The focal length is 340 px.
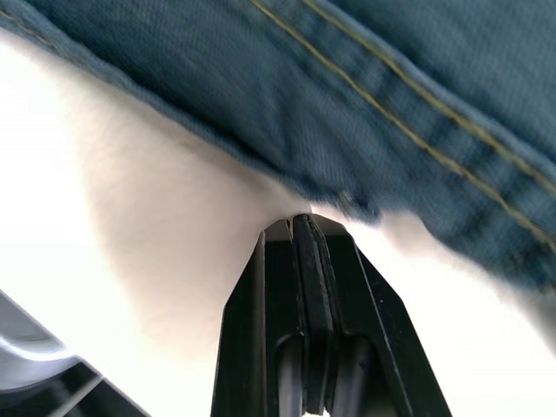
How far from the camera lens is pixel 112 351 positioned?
110 millimetres

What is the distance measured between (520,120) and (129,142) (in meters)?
0.09

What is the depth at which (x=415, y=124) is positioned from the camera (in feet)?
0.23

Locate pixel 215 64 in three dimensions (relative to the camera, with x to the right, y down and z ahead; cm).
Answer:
(-1.4, -3.1, 7.4)

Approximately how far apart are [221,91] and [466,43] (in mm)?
51

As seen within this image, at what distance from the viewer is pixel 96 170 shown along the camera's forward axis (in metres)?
0.09

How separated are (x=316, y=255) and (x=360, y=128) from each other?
2.8cm

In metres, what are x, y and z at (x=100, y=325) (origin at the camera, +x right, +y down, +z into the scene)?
(-0.056, 0.038, 0.107)

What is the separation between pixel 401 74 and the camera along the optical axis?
69 mm

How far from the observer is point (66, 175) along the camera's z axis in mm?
92

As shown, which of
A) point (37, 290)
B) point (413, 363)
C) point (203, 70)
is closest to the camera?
point (413, 363)

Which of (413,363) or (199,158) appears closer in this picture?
(413,363)

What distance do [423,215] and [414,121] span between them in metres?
0.02

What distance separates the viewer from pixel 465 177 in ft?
0.23

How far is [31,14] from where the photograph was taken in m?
0.08

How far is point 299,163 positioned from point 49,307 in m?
0.09

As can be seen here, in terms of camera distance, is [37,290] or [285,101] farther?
[37,290]

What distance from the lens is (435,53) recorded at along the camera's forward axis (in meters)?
0.07

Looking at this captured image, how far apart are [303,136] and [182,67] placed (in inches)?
1.23

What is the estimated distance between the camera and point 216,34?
0.237 ft

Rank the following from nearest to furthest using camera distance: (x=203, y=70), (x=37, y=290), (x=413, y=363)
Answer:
(x=413, y=363) < (x=203, y=70) < (x=37, y=290)

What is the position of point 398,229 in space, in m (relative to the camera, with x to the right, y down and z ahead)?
(0.030, 0.006, 0.085)
